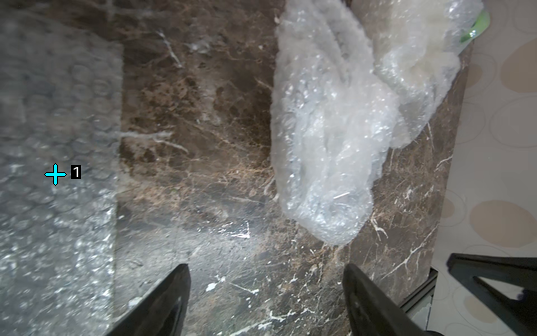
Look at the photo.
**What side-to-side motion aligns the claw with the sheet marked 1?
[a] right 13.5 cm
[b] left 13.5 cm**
b

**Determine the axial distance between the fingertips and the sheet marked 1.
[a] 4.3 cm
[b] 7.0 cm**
a

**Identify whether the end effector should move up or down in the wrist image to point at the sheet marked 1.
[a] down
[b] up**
b

